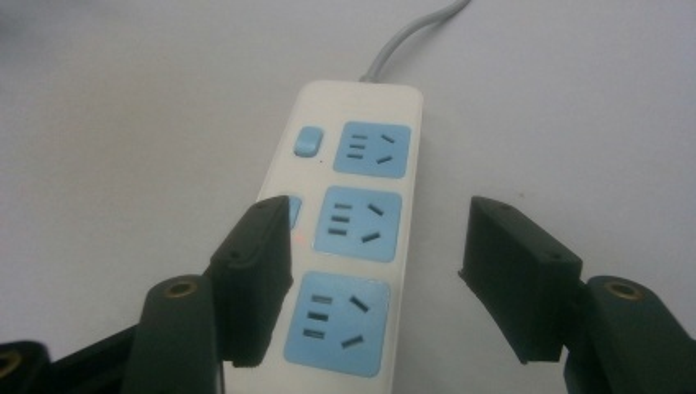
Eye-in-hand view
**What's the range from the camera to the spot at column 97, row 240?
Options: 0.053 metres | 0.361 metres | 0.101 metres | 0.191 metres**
0.191 metres

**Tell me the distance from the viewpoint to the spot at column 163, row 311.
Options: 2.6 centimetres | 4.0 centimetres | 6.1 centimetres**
6.1 centimetres

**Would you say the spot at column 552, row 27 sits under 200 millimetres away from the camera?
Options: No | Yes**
No

